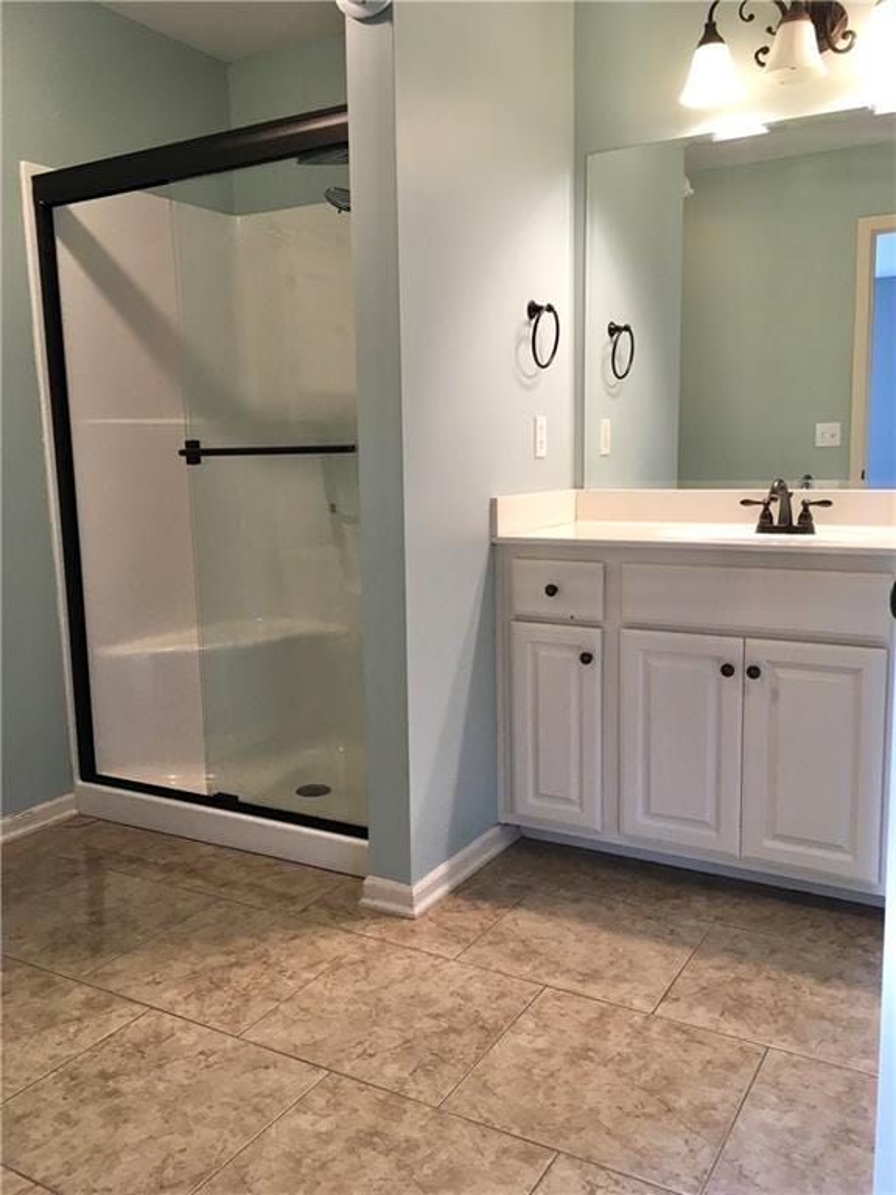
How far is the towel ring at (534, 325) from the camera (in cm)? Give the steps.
Edge pixels: (536, 300), (544, 370)
True size ≈ 19.2 cm
Size in pixels = √((544 − 536)² + (370 − 300)²) = 70 px
Focal length ≈ 970 px
Depth = focal length × true size / size in pixels = 970 × 19.2 / 70 = 266.1 cm
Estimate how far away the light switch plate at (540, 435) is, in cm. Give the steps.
Edge pixels: (540, 415), (540, 459)
True size ≈ 12.4 cm
Size in pixels = 459 − 415 = 44 px
Depth = focal length × true size / size in pixels = 970 × 12.4 / 44 = 273.4 cm
